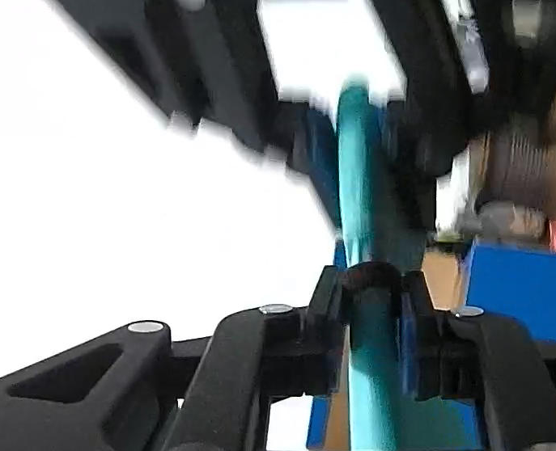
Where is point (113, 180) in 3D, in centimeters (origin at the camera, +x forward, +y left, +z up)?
(93.6, 26.2, 6.5)

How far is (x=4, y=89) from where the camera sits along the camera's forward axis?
3.283 feet

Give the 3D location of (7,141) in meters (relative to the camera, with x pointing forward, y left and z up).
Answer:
(0.991, 0.484, 0.133)

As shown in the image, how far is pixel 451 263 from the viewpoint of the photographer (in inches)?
24.47

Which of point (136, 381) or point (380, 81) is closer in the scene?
point (136, 381)

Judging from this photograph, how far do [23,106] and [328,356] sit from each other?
1017 mm

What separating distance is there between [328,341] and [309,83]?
0.79 meters

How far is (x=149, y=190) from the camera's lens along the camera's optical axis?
91.9cm

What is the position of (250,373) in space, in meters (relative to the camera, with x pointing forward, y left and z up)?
(0.088, 0.004, -0.022)

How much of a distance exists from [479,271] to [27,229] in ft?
2.63

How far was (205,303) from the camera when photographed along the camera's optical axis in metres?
0.89

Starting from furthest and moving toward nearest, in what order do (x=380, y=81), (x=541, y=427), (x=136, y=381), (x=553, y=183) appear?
(x=380, y=81)
(x=553, y=183)
(x=136, y=381)
(x=541, y=427)

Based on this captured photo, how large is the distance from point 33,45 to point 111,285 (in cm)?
44.8

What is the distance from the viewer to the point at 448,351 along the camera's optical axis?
10.3 cm

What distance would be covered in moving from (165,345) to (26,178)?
38.50 inches

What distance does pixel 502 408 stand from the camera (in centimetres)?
7.3

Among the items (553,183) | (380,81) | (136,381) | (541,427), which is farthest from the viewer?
(380,81)

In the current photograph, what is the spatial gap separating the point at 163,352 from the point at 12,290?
0.99 m

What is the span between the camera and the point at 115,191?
93.4cm

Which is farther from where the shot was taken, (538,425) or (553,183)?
(553,183)

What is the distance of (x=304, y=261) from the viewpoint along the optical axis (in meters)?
0.85

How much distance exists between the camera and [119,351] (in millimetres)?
96
